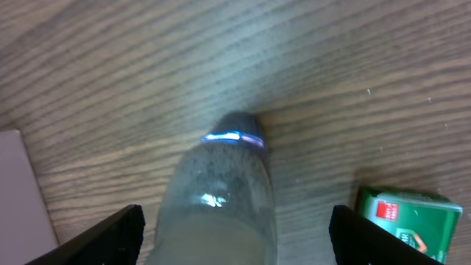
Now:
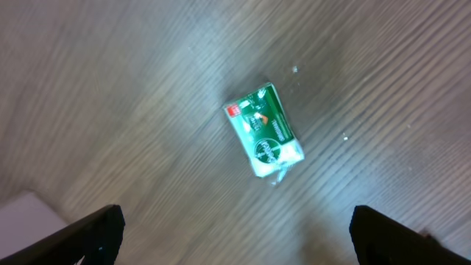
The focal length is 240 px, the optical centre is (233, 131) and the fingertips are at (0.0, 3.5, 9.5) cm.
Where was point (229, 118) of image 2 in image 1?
[373, 218]
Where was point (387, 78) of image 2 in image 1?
out of view
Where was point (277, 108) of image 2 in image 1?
[446, 246]
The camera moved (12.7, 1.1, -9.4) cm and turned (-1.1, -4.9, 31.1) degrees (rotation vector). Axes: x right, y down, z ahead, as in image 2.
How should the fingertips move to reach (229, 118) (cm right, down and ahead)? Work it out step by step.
In image 1: (373, 218)
Lens distortion: small
With the camera's turn undone = (373, 218) rotated by (1.1, 4.9, -31.1) degrees = (426, 123)
Disparity in x = 426 − 229 = 197 px
Pixels from centre = 426 − 233 = 193 px
Depth = (focal length × move right − pixels from centre × move ahead) ÷ disparity = (240 × 12.7 − 193 × (-9.4)) ÷ 197 = (3048 − (-1814.2)) ÷ 197 = 4862.2 ÷ 197 = 24.7 cm
Right of the camera = (x − centre x) × depth ÷ focal length = (229 − 233) × 24.7 ÷ 240 = -0.4 cm
Down from the camera = (y − centre y) × depth ÷ focal length = (118 − 131) × 24.7 ÷ 240 = -1.3 cm
From the fingertips = (right, down, depth) − fingertips = (-0.4, -1.3, 24.7) − (0.0, 3.5, 9.5) = (-0.4, -4.8, 15.2) cm
Between the fingers? no
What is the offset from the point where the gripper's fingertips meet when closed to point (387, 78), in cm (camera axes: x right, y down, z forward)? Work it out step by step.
In image 1: out of view, so can't triangulate
Depth ≈ 25.4 cm
Right of the camera ≈ 16.5 cm
Down from the camera ≈ -5.7 cm
From the fingertips = (right, down, depth) − fingertips = (16.5, -5.7, 25.4) − (0.0, 3.5, 9.5) = (16.5, -9.2, 15.9) cm
Between the fingers? no
